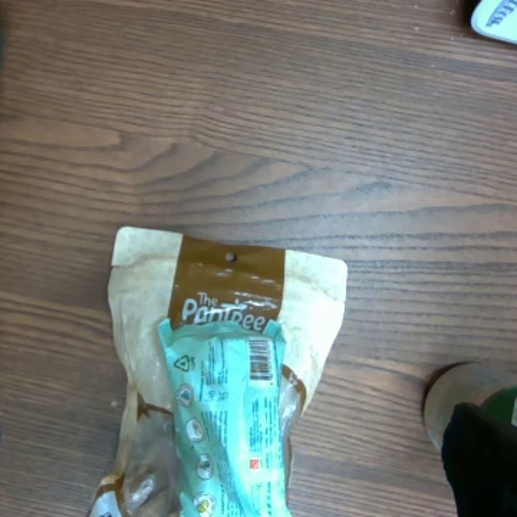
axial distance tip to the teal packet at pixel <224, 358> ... 14 centimeters
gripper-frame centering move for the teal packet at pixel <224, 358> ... right 1 centimeter; down 10 centimeters
